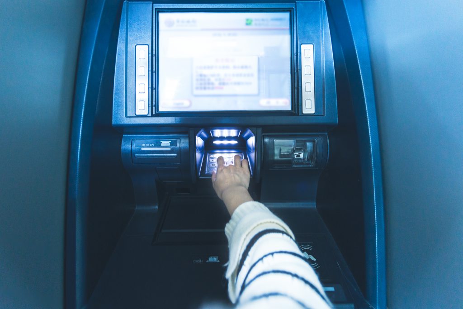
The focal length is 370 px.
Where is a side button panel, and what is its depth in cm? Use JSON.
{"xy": [141, 80], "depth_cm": 83.7}
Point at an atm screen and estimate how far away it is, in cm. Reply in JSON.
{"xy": [224, 61], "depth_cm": 83.3}
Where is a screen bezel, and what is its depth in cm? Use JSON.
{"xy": [222, 112], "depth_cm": 83.7}
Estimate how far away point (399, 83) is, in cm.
66.7
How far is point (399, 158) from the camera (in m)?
0.678
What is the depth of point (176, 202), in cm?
98.6
